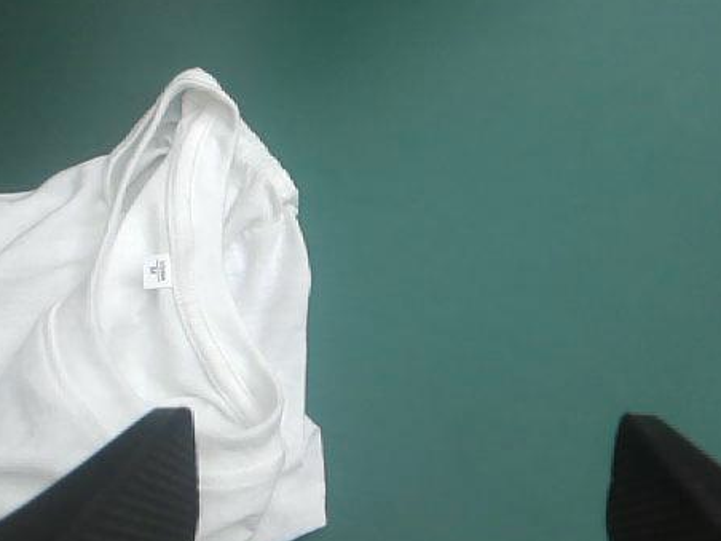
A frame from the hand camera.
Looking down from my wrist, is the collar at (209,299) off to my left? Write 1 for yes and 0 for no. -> 1
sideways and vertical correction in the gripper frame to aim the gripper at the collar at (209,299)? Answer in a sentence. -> You'd move 9.1 cm to the left and 7.7 cm down.
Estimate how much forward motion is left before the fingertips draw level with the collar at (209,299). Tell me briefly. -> 24.2 cm along the approach axis.
